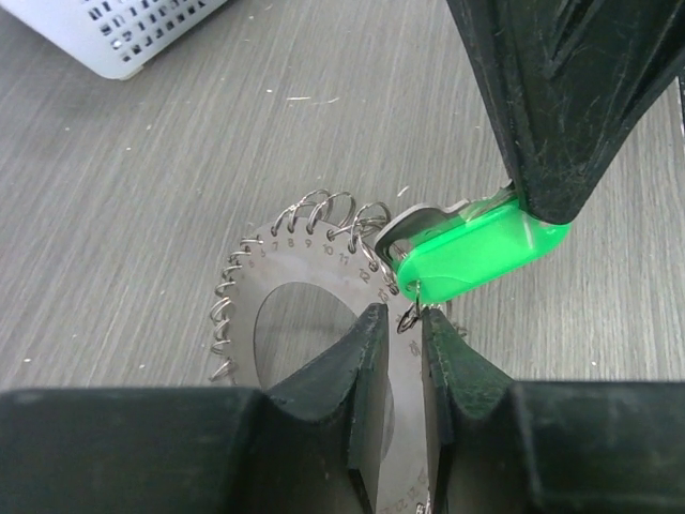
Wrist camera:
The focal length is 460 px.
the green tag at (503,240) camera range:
11.5 centimeters
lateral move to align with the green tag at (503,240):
2.6 centimeters right
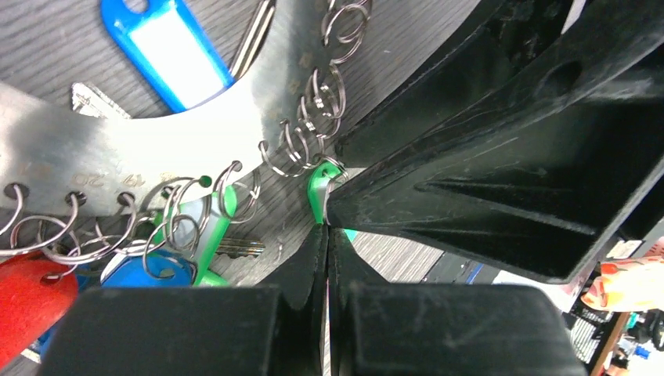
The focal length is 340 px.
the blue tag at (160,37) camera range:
9.1 centimeters
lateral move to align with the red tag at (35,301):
7.4 centimeters left
